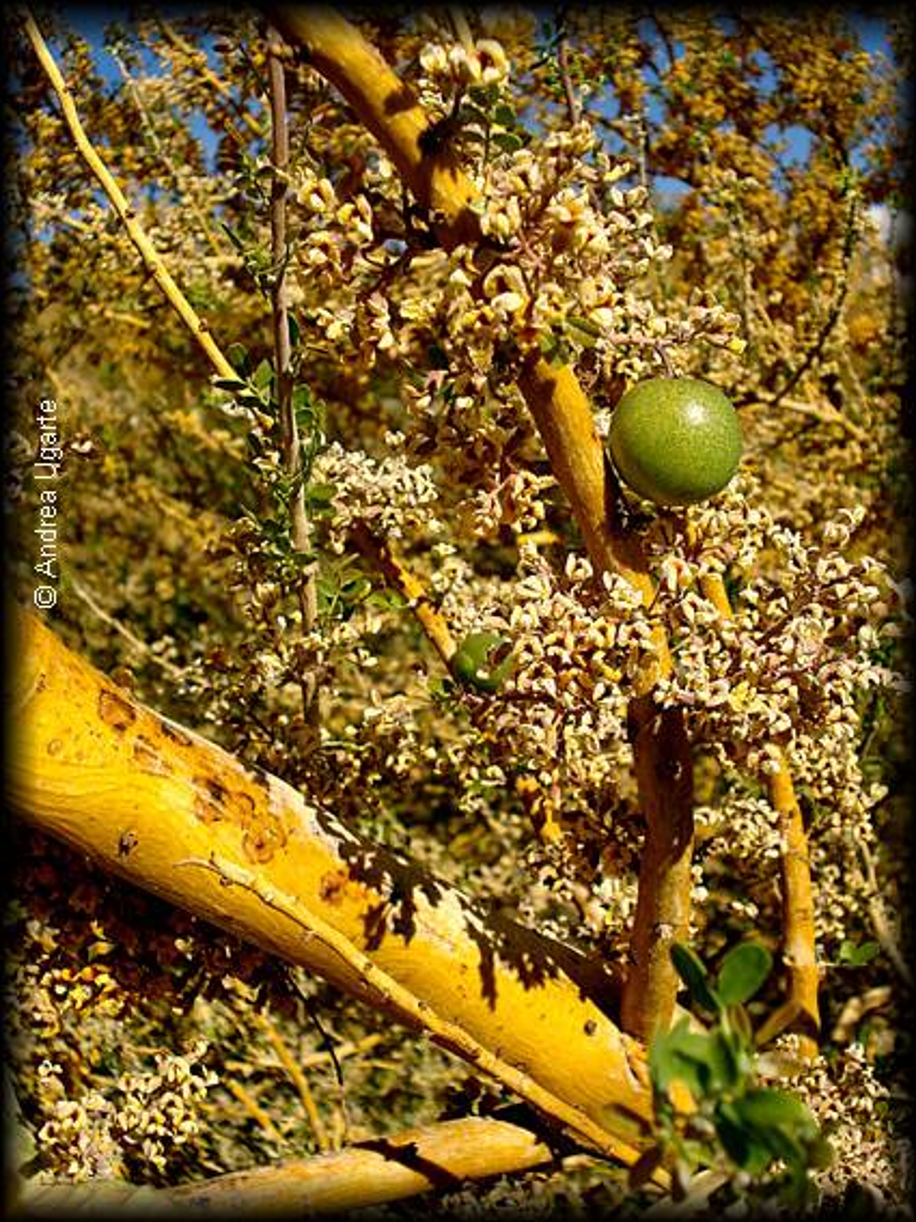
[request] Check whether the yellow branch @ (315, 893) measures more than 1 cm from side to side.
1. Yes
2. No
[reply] 1
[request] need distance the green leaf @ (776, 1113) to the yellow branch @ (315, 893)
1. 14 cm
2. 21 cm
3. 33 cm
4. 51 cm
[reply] 1
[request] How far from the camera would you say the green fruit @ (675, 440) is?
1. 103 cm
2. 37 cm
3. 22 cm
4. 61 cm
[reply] 2
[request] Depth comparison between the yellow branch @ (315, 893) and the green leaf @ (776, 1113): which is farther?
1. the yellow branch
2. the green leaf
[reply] 1
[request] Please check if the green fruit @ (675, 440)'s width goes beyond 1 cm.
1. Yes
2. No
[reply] 1
